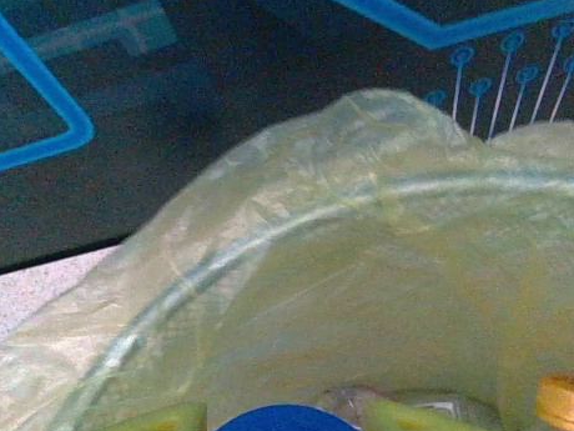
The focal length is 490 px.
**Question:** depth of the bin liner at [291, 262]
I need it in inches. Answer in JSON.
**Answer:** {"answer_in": 6.1}

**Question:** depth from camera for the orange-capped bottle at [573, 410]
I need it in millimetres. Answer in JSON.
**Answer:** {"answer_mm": 208}

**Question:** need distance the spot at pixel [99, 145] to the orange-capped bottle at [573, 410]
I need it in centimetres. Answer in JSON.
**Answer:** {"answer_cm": 35.5}

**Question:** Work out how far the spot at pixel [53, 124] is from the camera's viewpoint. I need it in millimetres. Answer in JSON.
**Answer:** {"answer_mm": 361}

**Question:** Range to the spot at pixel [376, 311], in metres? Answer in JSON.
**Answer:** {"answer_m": 0.207}

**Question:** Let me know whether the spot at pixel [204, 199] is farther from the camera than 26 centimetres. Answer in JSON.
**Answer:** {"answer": false}

